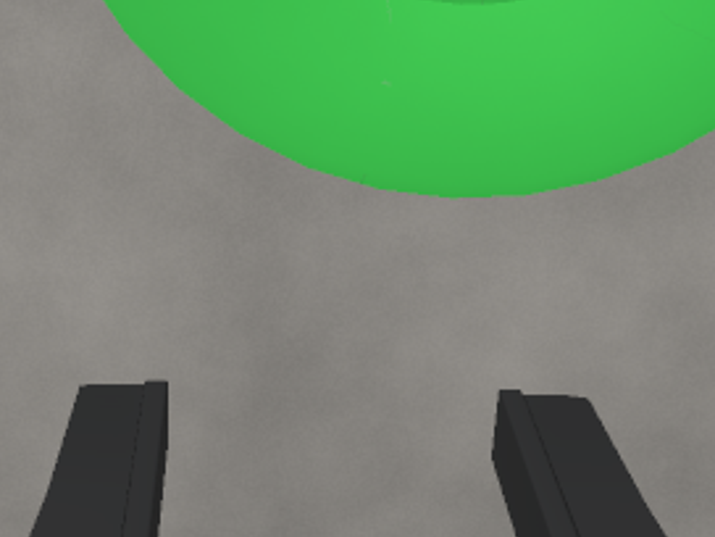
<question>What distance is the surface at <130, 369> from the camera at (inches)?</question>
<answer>Depth: 11.4 inches.</answer>
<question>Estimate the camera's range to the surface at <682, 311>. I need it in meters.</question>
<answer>I'd estimate 0.296 meters.</answer>
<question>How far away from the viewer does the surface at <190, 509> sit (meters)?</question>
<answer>0.306 meters, roughly.</answer>
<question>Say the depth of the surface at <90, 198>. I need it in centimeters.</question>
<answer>The camera is 27.3 centimeters from the surface at <90, 198>.</answer>
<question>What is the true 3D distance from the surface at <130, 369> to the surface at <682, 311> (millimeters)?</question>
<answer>125 millimeters</answer>
